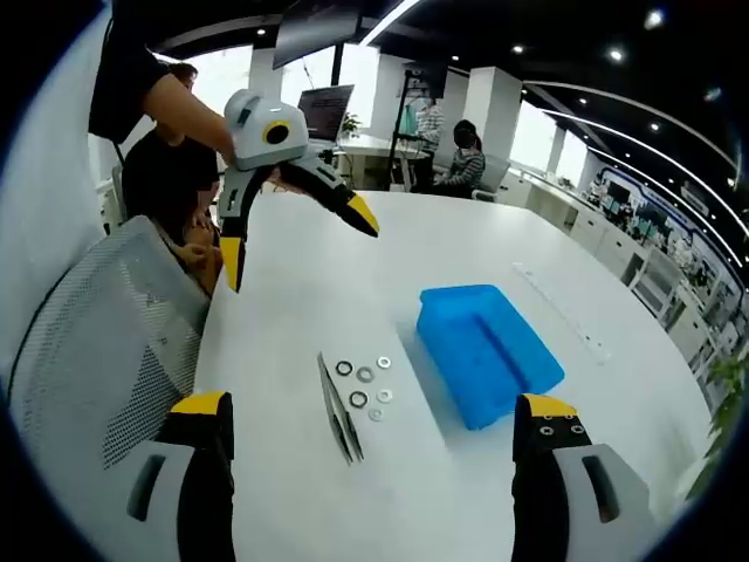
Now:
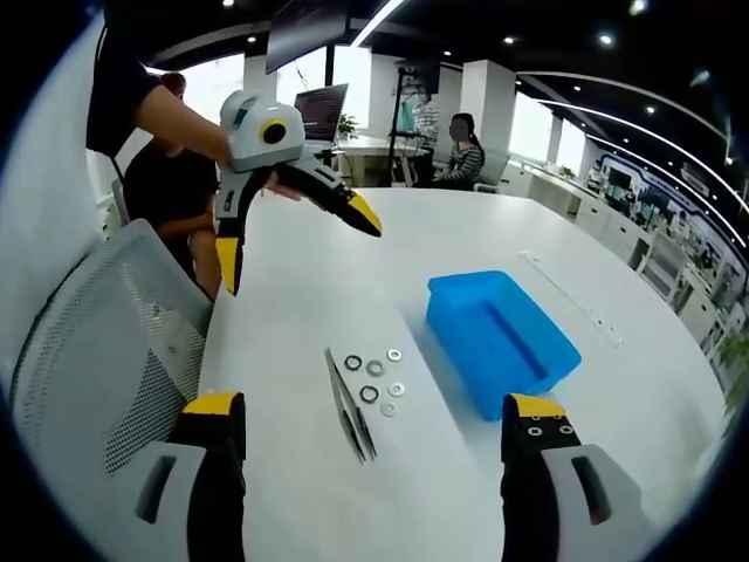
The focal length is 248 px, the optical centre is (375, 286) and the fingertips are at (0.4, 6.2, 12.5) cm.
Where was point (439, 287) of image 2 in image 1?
[430, 299]
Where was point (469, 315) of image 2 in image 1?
[459, 327]
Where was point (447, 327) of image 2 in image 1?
[437, 338]
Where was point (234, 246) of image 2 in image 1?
[237, 246]
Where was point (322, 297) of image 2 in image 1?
[317, 300]
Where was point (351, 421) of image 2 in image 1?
[341, 425]
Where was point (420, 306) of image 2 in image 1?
[412, 316]
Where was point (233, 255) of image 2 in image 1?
[236, 255]
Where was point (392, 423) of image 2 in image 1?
[379, 428]
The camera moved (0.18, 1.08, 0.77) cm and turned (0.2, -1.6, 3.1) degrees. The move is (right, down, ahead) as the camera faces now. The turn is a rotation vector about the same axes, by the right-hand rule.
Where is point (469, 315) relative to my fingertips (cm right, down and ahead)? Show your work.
In image 1: (459, 327)
Lens distortion: small
Without the rotation = (459, 327) rotated by (-0.2, 1.6, -3.1) degrees = (469, 323)
Parallax in y = 323 − 315 = 8 px, too small to triangulate
Depth by eye ≈ 30.6 cm
Right of the camera ≈ 12.3 cm
Down from the camera ≈ 3.8 cm
Offset = (right, down, depth) − fingertips = (12.3, 3.8, 30.6) − (0.4, 6.2, 12.5) = (11.9, -2.4, 18.1) cm
If I closed now, would that point be between the fingertips? no
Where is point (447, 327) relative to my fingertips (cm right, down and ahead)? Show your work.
In image 1: (437, 338)
Lens distortion: small
Without the rotation = (437, 338) rotated by (-0.2, 1.6, -3.1) degrees = (447, 336)
Parallax in y = 336 − 327 = 9 px, too small to triangulate
Depth by eye ≈ 25.3 cm
Right of the camera ≈ 7.6 cm
Down from the camera ≈ 4.4 cm
Offset = (right, down, depth) − fingertips = (7.6, 4.4, 25.3) − (0.4, 6.2, 12.5) = (7.2, -1.8, 12.8) cm
If I closed now, would that point be between the fingertips? no
